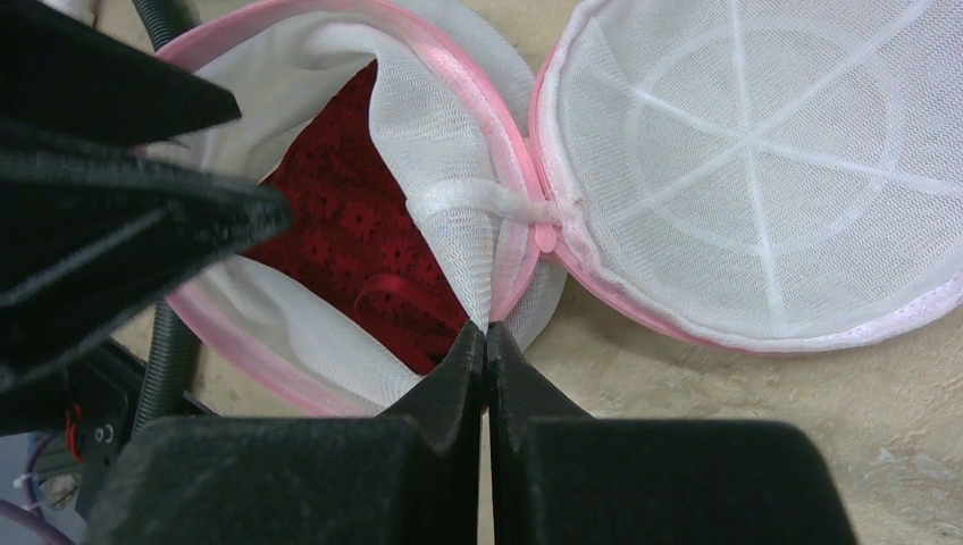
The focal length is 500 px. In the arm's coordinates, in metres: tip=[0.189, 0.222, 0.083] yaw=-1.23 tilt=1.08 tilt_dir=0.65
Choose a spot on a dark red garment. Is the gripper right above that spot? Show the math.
Dark red garment: pixel (352, 250)
Going straight down, the gripper lands at: (572, 330)
Gap right in the image ≈ -0.076 m
Gap up in the image ≈ 0.033 m
Image right, in the arm's axes = (cos(yaw), sin(yaw)) = (cos(-1.23), sin(-1.23)) = (0.334, -0.942)
Image up, in the arm's axes = (-sin(yaw), cos(yaw)) = (0.942, 0.334)
Move = gap right · image right + gap up · image up = -0.076 · (0.334, -0.942) + 0.033 · (0.942, 0.334) = (0.006, 0.083) m
Target = tip + move = (0.189, 0.222) + (0.006, 0.083) = (0.195, 0.305) m
Length of the move = √(0.006² + 0.083²) = 0.083 m
Lined up (within 0.02 m)? 0.083 ≥ 0.02, so no
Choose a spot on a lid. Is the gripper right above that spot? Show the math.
Lid: pixel (747, 124)
Going straight down, the gripper lands at: (572, 330)
Gap right in the image ≈ 0.073 m
Gap up in the image ≈ 0.077 m
Image right, in the arm's axes = (cos(yaw), sin(yaw)) = (cos(-1.23), sin(-1.23)) = (0.334, -0.942)
Image up, in the arm's axes = (-sin(yaw), cos(yaw)) = (0.942, 0.334)
Move = gap right · image right + gap up · image up = 0.073 · (0.334, -0.942) + 0.077 · (0.942, 0.334) = (0.097, -0.043) m
Target = tip + move = (0.189, 0.222) + (0.097, -0.043) = (0.286, 0.179) m
Length of the move = √(0.097² + (-0.043)²) = 0.106 m
Lined up (within 0.02 m)? 0.106 ≥ 0.02, so no
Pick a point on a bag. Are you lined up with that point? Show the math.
Bag: pixel (720, 170)
Going straight down, the gripper lands at: (572, 330)
Gap right in the image ≈ 0.062 m
Gap up in the image ≈ 0.060 m
Image right, in the arm's axes = (cos(yaw), sin(yaw)) = (cos(-1.23), sin(-1.23)) = (0.334, -0.942)
Image up, in the arm's axes = (-sin(yaw), cos(yaw)) = (0.942, 0.334)
Move = gap right · image right + gap up · image up = 0.062 · (0.334, -0.942) + 0.060 · (0.942, 0.334) = (0.077, -0.038) m
Target = tip + move = (0.189, 0.222) + (0.077, -0.038) = (0.266, 0.184) m
Length of the move = √(0.077² + (-0.038)²) = 0.086 m
Lined up (within 0.02 m)? 0.086 ≥ 0.02, so no
